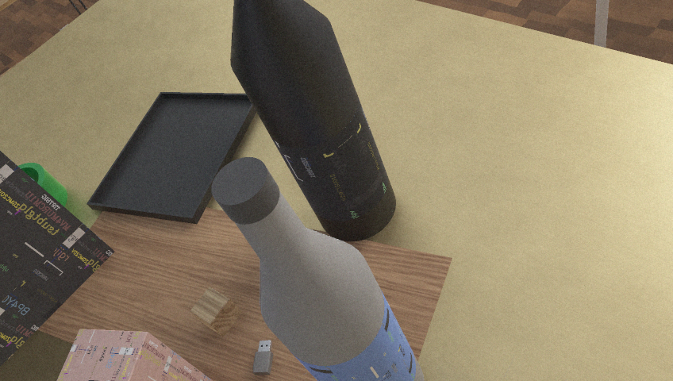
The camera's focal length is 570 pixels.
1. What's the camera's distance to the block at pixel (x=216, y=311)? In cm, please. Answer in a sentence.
Measured from the camera, the block at pixel (x=216, y=311) is 57.3 centimeters away.
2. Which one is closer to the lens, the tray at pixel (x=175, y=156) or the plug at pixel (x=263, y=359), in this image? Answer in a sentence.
Between the tray at pixel (x=175, y=156) and the plug at pixel (x=263, y=359), the lens is nearest to the plug.
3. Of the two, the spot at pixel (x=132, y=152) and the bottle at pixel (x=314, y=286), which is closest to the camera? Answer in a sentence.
Between the spot at pixel (x=132, y=152) and the bottle at pixel (x=314, y=286), the lens is nearest to the bottle at pixel (x=314, y=286).
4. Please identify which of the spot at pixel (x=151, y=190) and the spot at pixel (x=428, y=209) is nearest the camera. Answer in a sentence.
The nearer to the camera, of the spot at pixel (x=151, y=190) and the spot at pixel (x=428, y=209), is the spot at pixel (x=428, y=209).
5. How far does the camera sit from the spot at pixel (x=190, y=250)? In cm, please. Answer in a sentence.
Along the camera's viewing axis, the spot at pixel (x=190, y=250) is 67.5 centimeters out.
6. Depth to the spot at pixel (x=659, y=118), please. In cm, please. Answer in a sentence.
Seen from the camera, the spot at pixel (x=659, y=118) lies at a depth of 59.2 centimeters.
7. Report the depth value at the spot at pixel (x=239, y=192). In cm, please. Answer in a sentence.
The camera sees the spot at pixel (x=239, y=192) at a depth of 28.0 centimeters.
